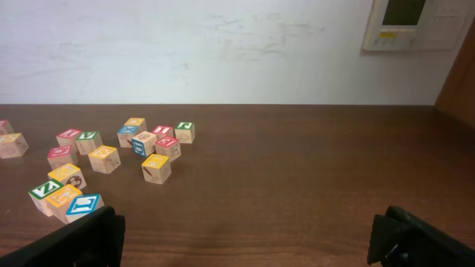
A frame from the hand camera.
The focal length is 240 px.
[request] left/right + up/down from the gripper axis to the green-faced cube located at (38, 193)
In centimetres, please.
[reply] 24.6 cm left; 12.1 cm down
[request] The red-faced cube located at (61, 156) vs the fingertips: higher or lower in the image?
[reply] higher
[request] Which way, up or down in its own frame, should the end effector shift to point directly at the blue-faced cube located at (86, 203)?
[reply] down
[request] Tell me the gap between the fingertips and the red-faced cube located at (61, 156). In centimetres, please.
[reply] approximately 38.0 cm
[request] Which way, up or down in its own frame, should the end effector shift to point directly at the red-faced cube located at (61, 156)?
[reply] down
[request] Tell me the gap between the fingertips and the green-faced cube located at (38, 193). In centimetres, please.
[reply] approximately 32.1 cm
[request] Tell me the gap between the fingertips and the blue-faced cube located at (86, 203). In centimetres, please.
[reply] approximately 26.3 cm
